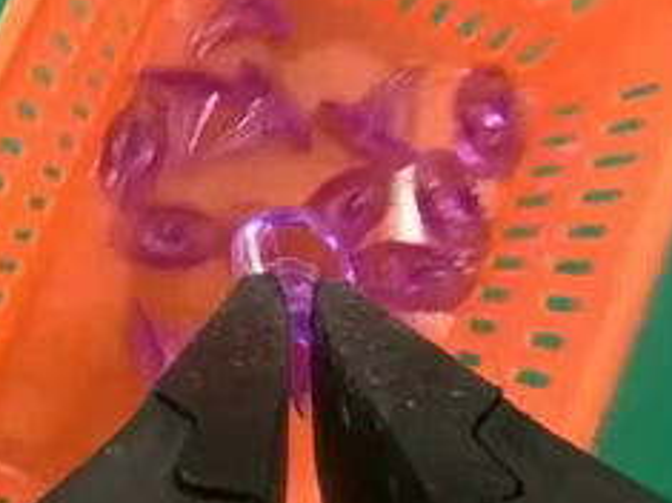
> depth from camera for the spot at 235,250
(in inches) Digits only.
7.8
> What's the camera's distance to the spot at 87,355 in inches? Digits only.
7.6
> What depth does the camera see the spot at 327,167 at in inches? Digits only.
8.0
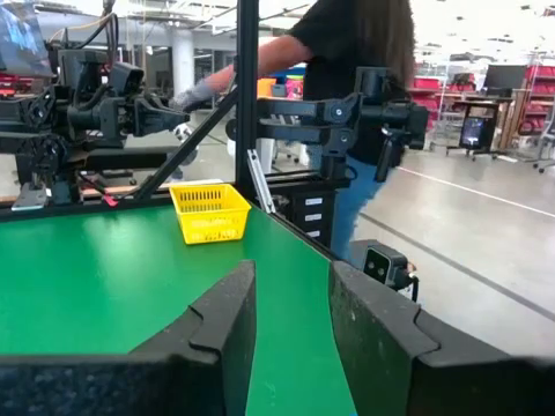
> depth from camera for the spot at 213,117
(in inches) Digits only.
30.8
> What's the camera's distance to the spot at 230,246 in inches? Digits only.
23.4
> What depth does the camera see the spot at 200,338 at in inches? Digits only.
2.4
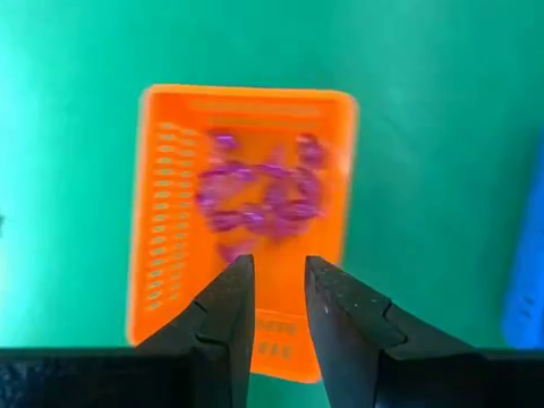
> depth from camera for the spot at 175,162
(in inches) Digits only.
9.0
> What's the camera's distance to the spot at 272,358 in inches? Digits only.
8.1
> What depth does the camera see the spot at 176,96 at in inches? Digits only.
8.0
